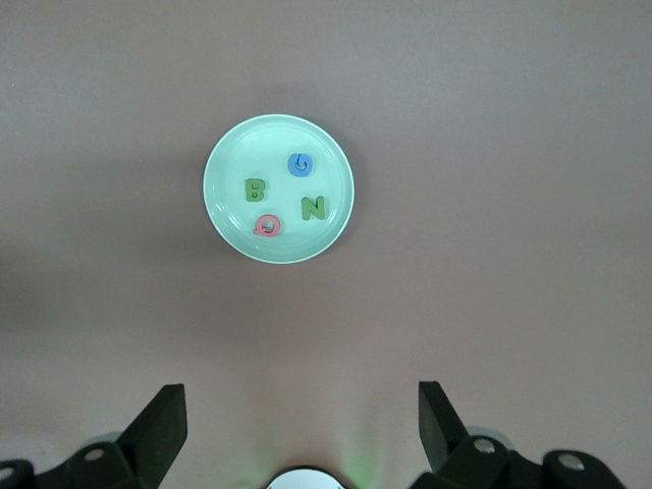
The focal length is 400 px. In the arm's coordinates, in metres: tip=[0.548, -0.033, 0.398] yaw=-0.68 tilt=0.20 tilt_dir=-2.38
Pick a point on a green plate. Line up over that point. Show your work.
Green plate: pixel (229, 164)
Spot straight below the gripper: (324, 200)
Gap right in the picture ≈ -0.125 m
Gap up in the picture ≈ 0.051 m
Picture right, in the arm's axes = (cos(yaw), sin(yaw)) = (cos(-0.68), sin(-0.68)) = (0.778, -0.629)
Picture up, in the arm's axes = (-sin(yaw), cos(yaw)) = (0.629, 0.778)
Move = gap right · picture right + gap up · picture up = -0.125 · (0.778, -0.629) + 0.051 · (0.629, 0.778) = (-0.065, 0.118) m
Target = tip + move = (0.548, -0.033) + (-0.065, 0.118) = (0.483, 0.085) m
Length of the move = √((-0.065)² + 0.118²) = 0.135 m
Already lined up (within 0.02 m)? 0.135 ≥ 0.02, so no
